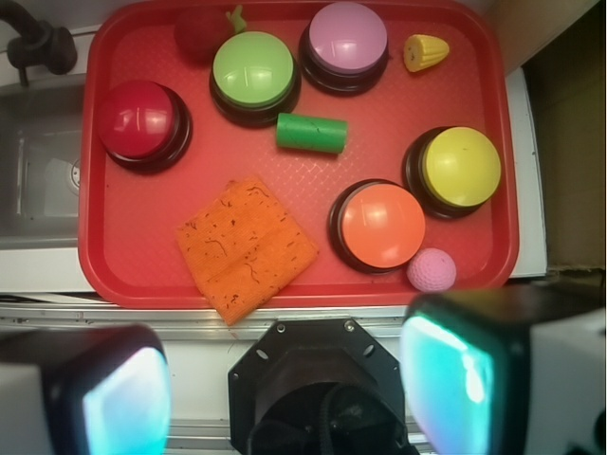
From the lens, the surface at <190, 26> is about 28.1 centimeters away.
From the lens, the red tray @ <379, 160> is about 30.1 centimeters away.
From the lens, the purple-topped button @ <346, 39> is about 27.6 centimeters away.
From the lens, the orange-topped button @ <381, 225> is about 27.0 centimeters away.
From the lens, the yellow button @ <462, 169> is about 26.6 centimeters away.
